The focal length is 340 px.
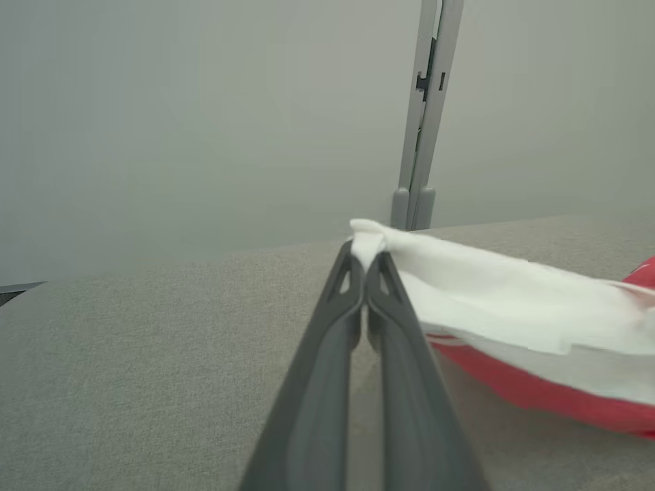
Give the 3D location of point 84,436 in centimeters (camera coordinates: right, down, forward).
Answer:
(-18.1, 14.2, 25.5)

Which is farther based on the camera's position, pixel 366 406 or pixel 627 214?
pixel 627 214

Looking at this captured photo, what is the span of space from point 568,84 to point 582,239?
0.463 meters

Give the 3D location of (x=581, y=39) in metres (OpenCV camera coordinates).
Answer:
(0.524, -0.427, 0.615)

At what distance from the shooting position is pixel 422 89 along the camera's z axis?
65.8cm

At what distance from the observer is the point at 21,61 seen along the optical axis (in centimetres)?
53.5

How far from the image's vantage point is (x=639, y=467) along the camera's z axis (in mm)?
217

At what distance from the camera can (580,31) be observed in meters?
0.607

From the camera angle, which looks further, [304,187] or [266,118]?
[304,187]

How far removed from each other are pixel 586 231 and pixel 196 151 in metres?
0.694

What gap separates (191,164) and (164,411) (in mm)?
534

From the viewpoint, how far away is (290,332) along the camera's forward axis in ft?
1.046

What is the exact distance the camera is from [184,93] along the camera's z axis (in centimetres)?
60.4

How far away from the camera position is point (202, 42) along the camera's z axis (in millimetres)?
559

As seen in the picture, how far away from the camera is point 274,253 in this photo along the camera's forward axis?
423 mm

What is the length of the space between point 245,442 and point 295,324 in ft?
0.353

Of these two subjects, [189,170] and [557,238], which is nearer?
[557,238]
